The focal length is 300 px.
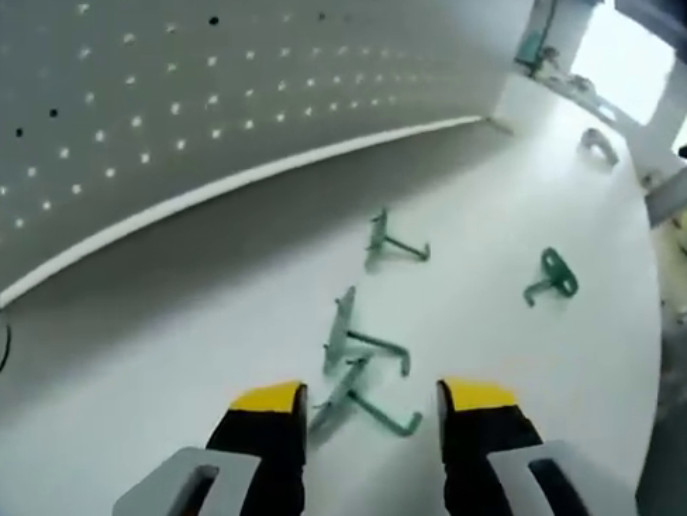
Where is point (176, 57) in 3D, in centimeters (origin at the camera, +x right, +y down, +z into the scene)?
(-9.9, -11.1, 12.2)

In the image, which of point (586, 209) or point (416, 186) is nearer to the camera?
point (416, 186)

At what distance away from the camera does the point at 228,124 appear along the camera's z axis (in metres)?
0.180

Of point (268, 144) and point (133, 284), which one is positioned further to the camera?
point (268, 144)

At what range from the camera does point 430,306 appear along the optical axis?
17.1cm

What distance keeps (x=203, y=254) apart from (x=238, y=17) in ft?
0.485

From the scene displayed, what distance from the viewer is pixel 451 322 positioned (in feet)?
0.542

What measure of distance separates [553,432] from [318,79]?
287 mm

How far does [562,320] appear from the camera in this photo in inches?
6.75

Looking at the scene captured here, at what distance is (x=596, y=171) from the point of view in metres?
0.412

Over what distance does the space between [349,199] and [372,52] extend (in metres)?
0.130

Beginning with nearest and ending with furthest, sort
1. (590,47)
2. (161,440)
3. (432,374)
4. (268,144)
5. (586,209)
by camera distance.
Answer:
(161,440) → (432,374) → (268,144) → (586,209) → (590,47)

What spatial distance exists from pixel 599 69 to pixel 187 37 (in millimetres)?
5202

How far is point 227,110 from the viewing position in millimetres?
172

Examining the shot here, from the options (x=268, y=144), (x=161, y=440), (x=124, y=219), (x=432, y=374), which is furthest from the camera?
(x=268, y=144)

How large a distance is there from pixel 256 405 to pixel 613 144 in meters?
1.279

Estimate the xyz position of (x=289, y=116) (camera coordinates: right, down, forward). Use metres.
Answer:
(-0.043, -0.107, 0.209)

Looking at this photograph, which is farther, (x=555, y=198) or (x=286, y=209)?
(x=555, y=198)

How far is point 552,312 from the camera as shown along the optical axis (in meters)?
0.176

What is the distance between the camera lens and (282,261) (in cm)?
18.0

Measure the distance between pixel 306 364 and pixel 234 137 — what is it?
157 mm

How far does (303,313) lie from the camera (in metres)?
0.159

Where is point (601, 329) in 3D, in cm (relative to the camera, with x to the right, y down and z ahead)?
(20.4, 6.1, 16.8)
